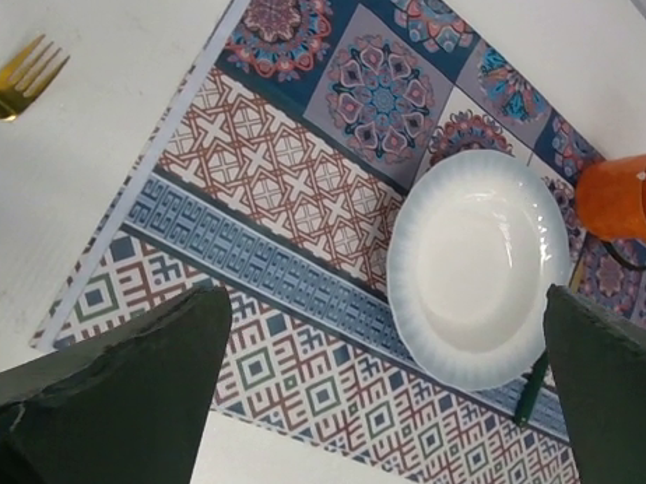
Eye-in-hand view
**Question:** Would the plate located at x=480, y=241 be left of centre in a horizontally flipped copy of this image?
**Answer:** Yes

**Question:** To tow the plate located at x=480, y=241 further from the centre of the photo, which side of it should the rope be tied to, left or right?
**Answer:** Right

